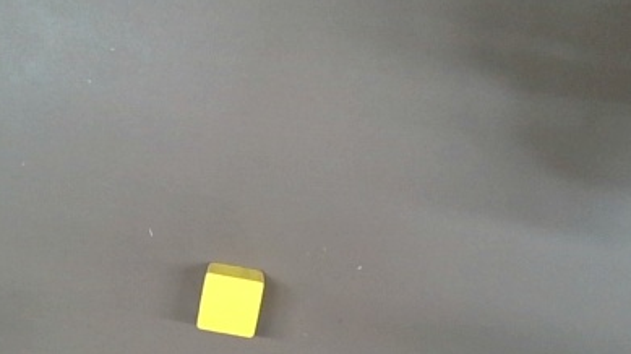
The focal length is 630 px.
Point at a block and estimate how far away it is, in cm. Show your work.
Pixel: (229, 302)
Opposite edges: (200, 295), (262, 305)
Apparent size = sqrt((262 - 200)**2 + (305 - 295)**2) = 63 px
True size ~ 5.3 cm
Depth = focal length * true size / apparent size = 630 * 5.3 / 63 = 53.0 cm
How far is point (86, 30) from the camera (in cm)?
55.0
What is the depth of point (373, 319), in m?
0.58
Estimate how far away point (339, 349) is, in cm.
58.4
